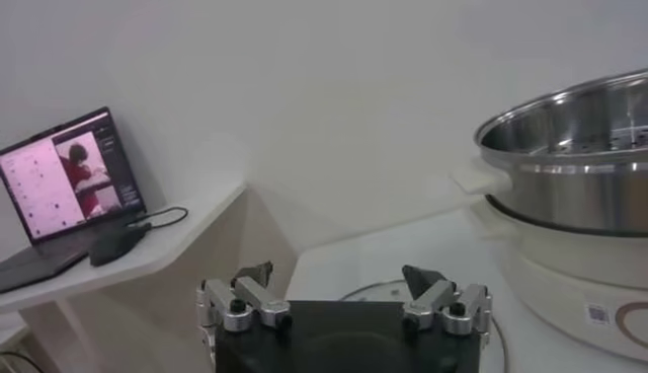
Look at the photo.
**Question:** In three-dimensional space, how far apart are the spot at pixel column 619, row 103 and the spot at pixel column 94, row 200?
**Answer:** about 100.7cm

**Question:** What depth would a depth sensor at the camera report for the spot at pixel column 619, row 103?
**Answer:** about 43.8cm

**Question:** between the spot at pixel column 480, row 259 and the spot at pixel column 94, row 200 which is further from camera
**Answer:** the spot at pixel column 94, row 200

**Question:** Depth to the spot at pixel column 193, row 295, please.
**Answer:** about 86.7cm

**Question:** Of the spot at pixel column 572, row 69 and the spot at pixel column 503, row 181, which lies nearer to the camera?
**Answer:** the spot at pixel column 503, row 181

